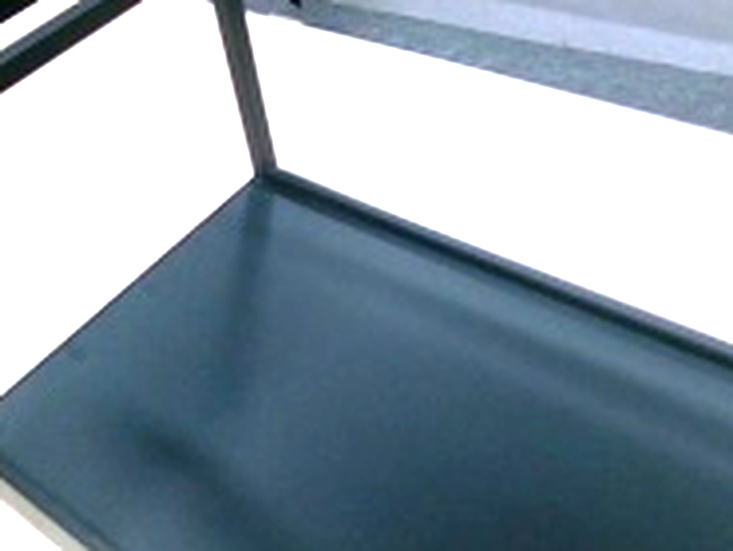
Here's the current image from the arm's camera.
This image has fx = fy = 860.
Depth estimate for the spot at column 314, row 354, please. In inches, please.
13.5
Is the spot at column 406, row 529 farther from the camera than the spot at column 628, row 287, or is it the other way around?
spot at column 628, row 287
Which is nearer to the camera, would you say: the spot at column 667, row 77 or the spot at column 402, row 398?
spot at column 402, row 398
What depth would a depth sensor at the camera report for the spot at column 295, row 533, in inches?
11.2
